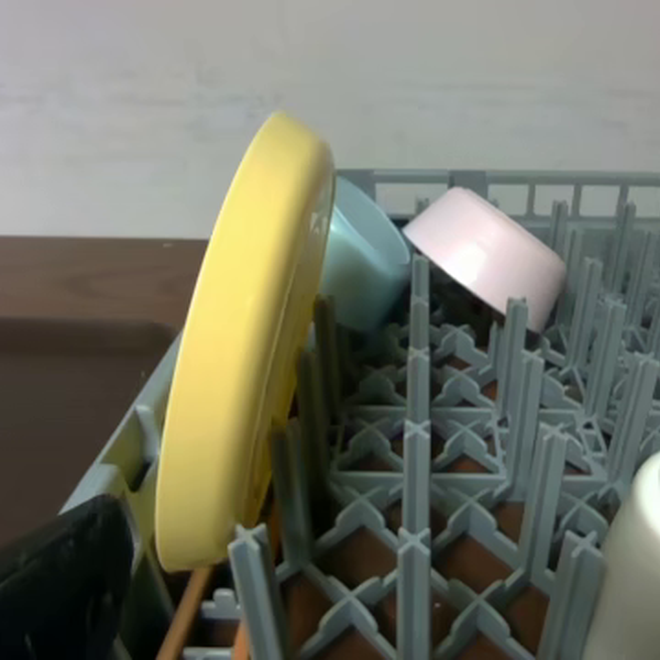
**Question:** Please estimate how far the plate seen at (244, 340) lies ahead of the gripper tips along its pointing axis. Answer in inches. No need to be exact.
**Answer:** Roughly 3 inches ahead of the tips.

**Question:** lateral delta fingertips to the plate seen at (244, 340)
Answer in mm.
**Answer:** Maybe 48 millimetres left.

